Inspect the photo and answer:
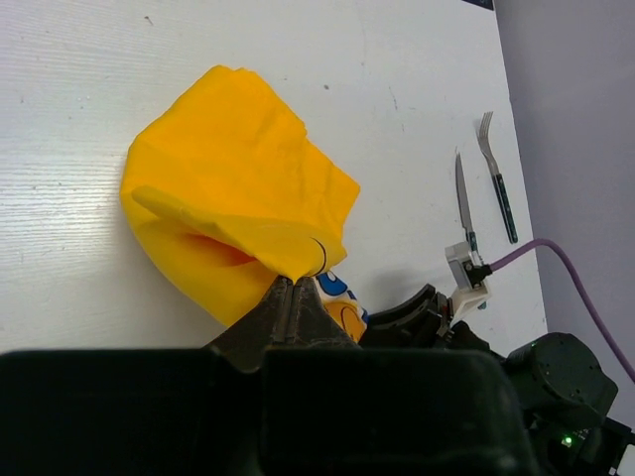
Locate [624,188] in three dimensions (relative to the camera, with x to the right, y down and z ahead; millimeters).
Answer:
(480, -81, 588)

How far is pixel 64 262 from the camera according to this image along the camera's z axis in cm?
32.3

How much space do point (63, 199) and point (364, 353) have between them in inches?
14.37

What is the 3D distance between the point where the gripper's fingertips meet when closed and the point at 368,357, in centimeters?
11.6

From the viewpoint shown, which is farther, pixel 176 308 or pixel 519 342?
pixel 519 342

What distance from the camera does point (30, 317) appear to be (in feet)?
1.009

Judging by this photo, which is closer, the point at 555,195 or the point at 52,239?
the point at 52,239

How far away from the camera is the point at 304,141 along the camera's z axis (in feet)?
1.436

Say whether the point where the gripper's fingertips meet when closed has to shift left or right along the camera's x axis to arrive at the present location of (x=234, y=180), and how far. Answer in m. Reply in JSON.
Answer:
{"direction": "left", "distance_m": 0.070}

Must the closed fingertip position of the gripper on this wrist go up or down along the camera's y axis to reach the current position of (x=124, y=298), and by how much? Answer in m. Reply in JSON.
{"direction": "down", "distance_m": 0.034}

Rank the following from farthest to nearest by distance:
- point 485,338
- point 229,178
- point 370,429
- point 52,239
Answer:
point 485,338, point 229,178, point 52,239, point 370,429

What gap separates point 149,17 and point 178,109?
9.7 centimetres

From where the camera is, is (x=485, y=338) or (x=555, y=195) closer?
(x=485, y=338)

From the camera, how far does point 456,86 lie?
603 mm

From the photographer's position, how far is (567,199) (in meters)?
0.656

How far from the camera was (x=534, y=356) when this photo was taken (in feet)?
1.009

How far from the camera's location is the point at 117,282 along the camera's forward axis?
13.43 inches

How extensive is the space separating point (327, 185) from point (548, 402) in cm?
29.3

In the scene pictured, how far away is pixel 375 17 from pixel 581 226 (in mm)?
474

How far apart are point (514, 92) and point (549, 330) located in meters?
0.437

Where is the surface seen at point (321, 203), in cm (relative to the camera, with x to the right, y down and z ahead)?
(1.3, -4.3, 44.1)

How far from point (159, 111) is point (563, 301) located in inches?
27.83

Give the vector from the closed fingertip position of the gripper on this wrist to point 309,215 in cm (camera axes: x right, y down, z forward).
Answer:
(0.4, -4.5, 28.1)

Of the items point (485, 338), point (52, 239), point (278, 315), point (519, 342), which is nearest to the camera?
point (278, 315)

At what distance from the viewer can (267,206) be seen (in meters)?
0.405

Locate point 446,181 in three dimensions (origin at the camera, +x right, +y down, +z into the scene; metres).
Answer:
(0.200, -0.088, 0.569)

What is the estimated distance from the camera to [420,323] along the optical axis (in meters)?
0.373
